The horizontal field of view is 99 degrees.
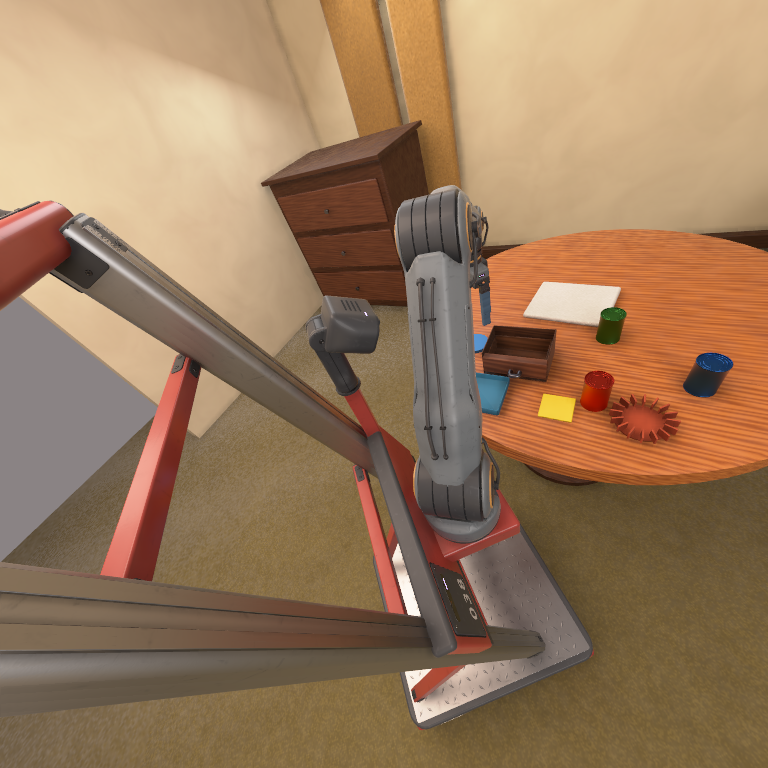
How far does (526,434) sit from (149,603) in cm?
82.3

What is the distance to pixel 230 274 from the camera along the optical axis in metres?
2.45

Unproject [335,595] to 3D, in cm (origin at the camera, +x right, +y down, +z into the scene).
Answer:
(-21.6, 94.1, 143.7)

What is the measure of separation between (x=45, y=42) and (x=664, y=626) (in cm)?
351.8

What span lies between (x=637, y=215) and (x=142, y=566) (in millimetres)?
3131

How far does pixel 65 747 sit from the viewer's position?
1.35m

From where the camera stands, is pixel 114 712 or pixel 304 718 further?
pixel 114 712

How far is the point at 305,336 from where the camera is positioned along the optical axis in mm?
2996

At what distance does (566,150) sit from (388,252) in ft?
4.49

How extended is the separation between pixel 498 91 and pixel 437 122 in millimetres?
422

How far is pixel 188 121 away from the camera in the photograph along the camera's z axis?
2.06m

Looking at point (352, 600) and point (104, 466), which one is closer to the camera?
point (352, 600)

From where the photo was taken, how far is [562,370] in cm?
94.3

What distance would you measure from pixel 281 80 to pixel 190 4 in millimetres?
694

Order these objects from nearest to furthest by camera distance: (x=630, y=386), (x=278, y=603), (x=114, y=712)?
(x=278, y=603) → (x=630, y=386) → (x=114, y=712)

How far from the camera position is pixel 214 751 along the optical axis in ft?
3.94

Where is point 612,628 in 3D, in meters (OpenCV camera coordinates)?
(0.785, 0.840, 1.110)

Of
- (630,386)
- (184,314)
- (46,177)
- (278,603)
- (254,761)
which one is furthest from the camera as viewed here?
(46,177)

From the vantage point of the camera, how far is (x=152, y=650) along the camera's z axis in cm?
19.1

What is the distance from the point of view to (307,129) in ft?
9.27

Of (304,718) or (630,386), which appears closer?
(630,386)

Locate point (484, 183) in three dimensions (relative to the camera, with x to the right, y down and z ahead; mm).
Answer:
(800, -1597, 2571)

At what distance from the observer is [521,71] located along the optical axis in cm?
201.7
